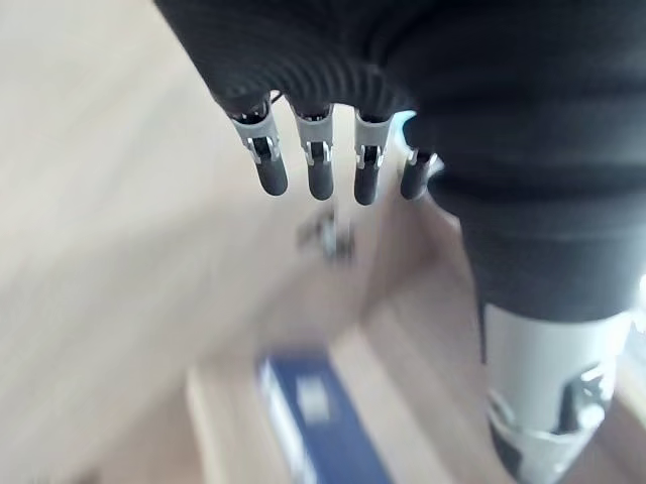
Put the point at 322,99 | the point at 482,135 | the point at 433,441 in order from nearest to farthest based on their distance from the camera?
the point at 482,135, the point at 322,99, the point at 433,441

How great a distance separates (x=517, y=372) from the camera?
0.080 meters

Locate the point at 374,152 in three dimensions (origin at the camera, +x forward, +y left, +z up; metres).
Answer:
(0.176, -0.025, 0.060)

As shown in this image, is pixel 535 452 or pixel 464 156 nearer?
pixel 464 156

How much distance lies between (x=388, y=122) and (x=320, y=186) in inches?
2.38

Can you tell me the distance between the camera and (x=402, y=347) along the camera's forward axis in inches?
20.32

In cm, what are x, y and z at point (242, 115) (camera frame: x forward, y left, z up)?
(10.0, 2.8, 4.6)

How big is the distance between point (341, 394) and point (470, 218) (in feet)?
1.557

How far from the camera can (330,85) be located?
0.243 ft

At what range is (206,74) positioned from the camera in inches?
3.02

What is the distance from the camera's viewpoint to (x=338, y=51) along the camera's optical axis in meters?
0.064

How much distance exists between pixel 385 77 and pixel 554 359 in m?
0.073

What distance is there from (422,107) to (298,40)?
28mm

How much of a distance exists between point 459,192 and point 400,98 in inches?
0.98

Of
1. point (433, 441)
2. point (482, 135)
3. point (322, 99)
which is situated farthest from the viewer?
point (433, 441)

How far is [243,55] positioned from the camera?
0.068m

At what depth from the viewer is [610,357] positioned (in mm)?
71

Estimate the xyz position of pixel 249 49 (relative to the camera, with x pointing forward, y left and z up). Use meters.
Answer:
(0.066, 0.017, 0.044)

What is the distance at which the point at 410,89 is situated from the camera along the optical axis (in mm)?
61

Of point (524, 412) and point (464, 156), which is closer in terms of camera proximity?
point (464, 156)

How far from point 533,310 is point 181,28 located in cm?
9.5

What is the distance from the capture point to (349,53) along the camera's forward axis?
0.208 ft

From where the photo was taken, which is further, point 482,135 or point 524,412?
point 524,412
